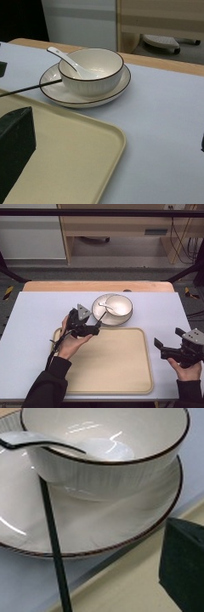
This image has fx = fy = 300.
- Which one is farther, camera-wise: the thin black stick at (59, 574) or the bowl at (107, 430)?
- The bowl.
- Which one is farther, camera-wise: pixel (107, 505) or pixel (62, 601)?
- Pixel (107, 505).
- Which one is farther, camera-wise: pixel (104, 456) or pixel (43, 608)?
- Pixel (104, 456).
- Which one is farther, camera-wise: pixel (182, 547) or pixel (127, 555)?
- Pixel (127, 555).
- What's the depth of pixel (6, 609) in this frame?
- Approx. 0.184 m.
